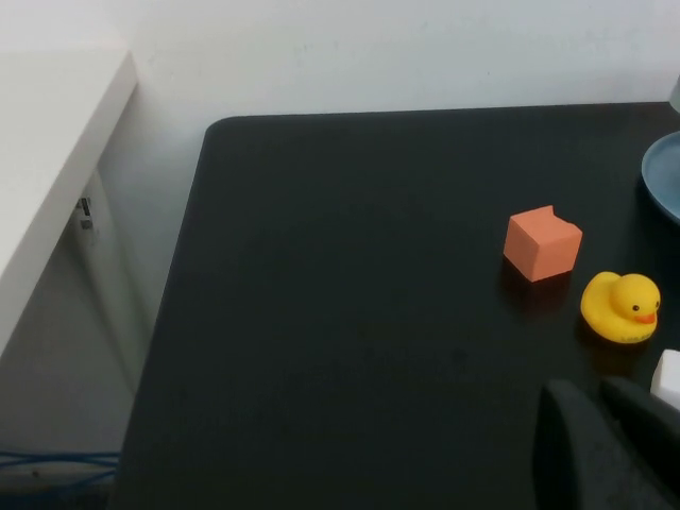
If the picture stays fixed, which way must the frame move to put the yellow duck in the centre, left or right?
Right.
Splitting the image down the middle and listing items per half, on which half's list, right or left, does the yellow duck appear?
Right.
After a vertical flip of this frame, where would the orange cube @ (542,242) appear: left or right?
Right.
